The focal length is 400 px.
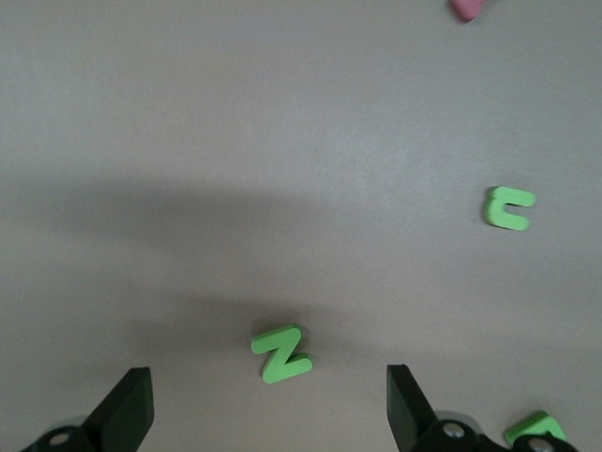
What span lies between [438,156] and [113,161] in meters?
0.193

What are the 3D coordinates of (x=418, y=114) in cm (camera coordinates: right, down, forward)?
(6.9, -6.6, 23.4)

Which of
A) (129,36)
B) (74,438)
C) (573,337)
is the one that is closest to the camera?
(74,438)

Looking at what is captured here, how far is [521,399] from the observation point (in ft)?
0.829

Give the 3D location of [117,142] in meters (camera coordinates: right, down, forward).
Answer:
(-0.109, -0.049, 0.234)

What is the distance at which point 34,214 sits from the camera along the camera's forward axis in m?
0.237

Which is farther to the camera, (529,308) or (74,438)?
(529,308)

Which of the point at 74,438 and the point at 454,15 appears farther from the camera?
the point at 454,15

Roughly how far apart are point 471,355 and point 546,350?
0.048 meters

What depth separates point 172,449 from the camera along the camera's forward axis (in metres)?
0.253

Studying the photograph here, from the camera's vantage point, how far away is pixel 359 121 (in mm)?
234

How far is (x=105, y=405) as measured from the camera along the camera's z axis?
11.9 centimetres

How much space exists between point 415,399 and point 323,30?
0.652 feet

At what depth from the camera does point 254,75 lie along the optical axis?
0.758 ft

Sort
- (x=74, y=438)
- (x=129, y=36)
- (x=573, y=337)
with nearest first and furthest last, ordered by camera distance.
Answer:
(x=74, y=438) < (x=129, y=36) < (x=573, y=337)

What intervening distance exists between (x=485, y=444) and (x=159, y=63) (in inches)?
9.29

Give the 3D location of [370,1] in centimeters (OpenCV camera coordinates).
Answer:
(4.0, -12.9, 22.8)

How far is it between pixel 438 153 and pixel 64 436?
0.219 meters

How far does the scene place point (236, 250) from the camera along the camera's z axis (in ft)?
0.791

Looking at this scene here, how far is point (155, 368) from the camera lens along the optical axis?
24.8 cm

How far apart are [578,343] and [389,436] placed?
0.434 feet

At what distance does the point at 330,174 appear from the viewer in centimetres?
23.7
